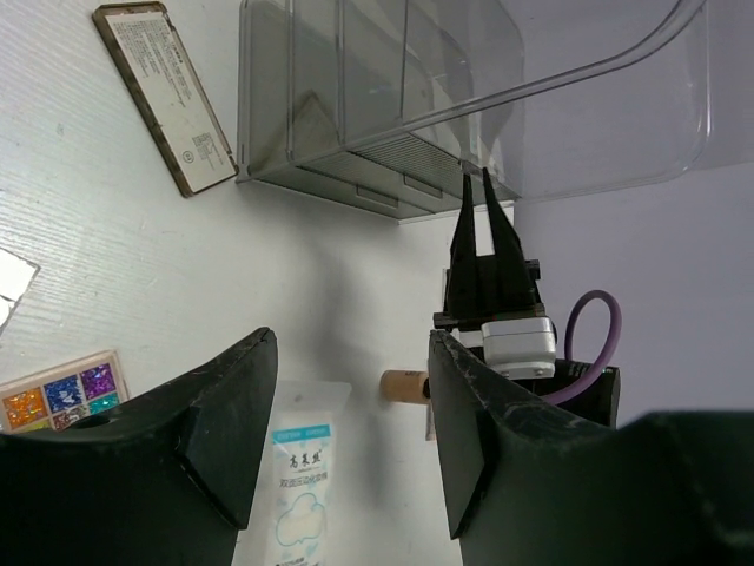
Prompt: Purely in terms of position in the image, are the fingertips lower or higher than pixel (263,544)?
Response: higher

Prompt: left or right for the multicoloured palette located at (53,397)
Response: left

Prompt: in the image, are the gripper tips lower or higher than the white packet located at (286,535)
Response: higher

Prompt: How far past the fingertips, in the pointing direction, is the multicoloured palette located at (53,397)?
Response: 33mm

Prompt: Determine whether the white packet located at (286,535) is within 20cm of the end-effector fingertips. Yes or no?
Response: no

